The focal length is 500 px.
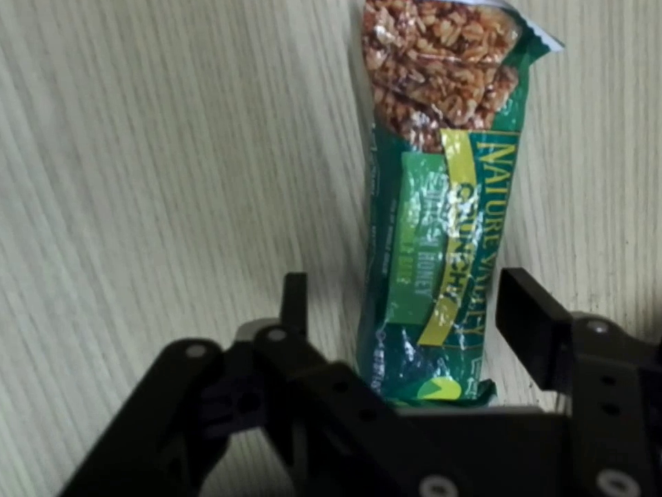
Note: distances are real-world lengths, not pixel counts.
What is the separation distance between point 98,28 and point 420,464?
15.0cm

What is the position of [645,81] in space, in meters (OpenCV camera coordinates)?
(0.102, -0.054, 0.166)

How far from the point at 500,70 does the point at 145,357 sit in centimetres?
15.0

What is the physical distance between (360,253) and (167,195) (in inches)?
2.68

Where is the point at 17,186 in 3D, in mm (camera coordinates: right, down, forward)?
(-102, -20, 160)

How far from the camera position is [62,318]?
0.568 ft

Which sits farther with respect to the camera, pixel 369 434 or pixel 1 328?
pixel 1 328

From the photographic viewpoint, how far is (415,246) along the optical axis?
0.150 m

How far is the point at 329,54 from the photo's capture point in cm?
15.7

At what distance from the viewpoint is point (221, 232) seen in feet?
0.556

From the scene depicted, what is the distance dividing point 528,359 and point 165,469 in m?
0.102

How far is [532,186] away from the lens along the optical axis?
0.569ft

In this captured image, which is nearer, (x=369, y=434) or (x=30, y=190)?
(x=369, y=434)

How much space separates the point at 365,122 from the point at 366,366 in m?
0.079

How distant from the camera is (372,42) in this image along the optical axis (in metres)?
0.145

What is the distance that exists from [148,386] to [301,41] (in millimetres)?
111

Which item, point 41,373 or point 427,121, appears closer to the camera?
point 427,121

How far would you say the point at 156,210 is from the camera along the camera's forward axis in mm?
166

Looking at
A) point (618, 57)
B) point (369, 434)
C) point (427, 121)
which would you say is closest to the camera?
point (369, 434)

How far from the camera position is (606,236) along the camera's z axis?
0.180 m

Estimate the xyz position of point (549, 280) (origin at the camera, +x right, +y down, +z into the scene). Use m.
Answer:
(0.078, 0.011, 0.183)

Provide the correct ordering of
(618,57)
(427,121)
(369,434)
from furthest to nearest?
1. (618,57)
2. (427,121)
3. (369,434)

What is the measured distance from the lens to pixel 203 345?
0.114 meters
